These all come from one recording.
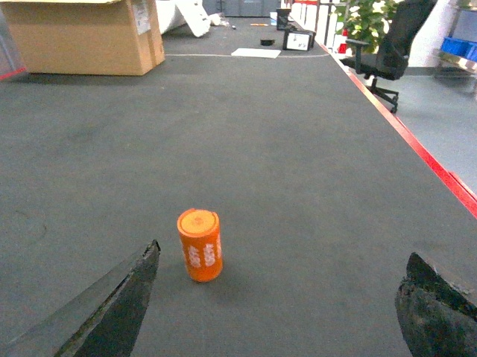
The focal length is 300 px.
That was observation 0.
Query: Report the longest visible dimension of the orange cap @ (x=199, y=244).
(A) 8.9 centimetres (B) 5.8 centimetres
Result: A
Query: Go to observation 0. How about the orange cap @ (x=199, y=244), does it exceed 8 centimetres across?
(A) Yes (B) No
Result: B
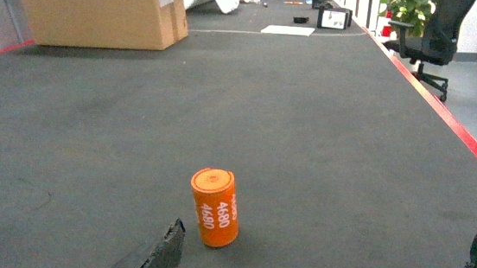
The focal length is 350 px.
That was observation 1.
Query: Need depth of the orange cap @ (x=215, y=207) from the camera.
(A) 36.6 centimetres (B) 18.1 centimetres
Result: A
